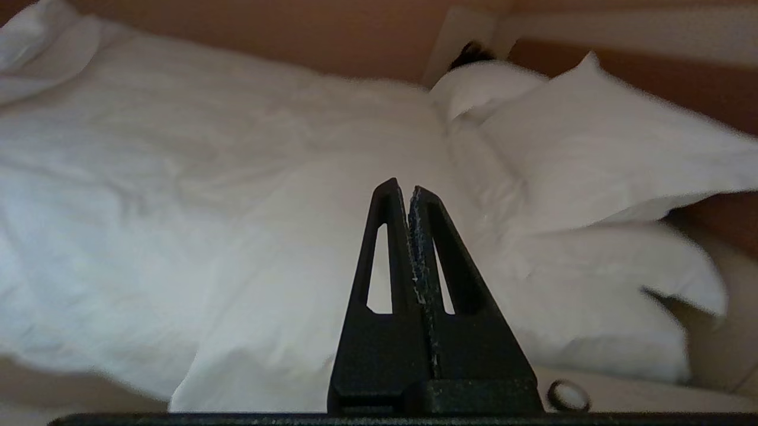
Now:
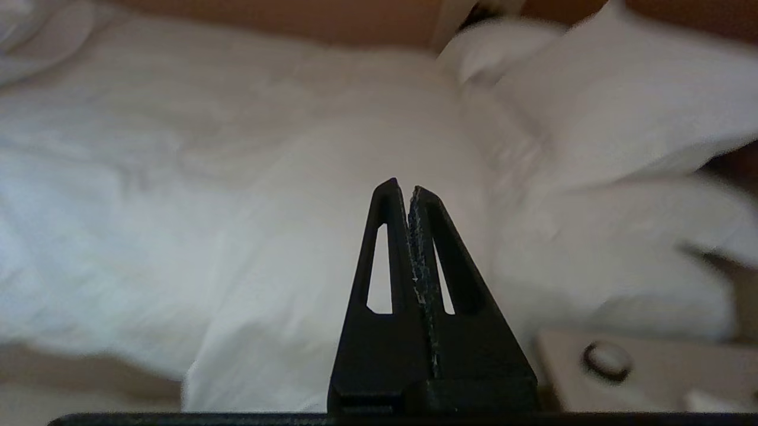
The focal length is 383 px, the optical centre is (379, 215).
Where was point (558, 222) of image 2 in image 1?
[531, 263]
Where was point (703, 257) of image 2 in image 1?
[662, 302]
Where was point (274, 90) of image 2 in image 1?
[270, 119]
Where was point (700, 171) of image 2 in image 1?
[662, 222]
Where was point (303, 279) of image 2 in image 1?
[290, 309]
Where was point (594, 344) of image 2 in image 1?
[559, 381]
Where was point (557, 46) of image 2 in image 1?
[539, 95]
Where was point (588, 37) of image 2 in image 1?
[567, 89]
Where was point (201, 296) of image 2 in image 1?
[190, 320]
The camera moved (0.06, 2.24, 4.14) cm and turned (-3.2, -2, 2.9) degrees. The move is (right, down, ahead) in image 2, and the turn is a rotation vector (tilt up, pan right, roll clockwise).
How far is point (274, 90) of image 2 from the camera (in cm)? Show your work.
Same point in image 1: (270, 119)
Lens distortion: small
Corrected for the turn = (270, 119) rotated by (3.2, 2, -2.9) degrees = (278, 102)
Parallax in y = 102 - 90 = 12 px
Pixels from centre = 102 - 215 = -113 px
Depth = (focal length * move down - pixels from centre * move ahead) / parallax = (383 * 2.24 - (-113) * 4.14) / 12 = (857.92 - (-467.82)) / 12 = 1325.74 / 12 = 110.5 cm
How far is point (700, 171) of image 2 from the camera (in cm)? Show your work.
Same point in image 1: (662, 222)
Lens distortion: small
Corrected for the turn = (662, 222) rotated by (3.2, 2, -2.9) degrees = (683, 185)
Parallax in x = 683 - 700 = -17 px
Pixels from centre = 683 - 379 = 304 px
Depth = (focal length * move right - pixels from centre * move ahead) / parallax = (383 * 0.06 - 304 * 4.14) / (-17) = (22.98 - 1258.56) / (-17) = -1235.58 / (-17) = 72.7 cm
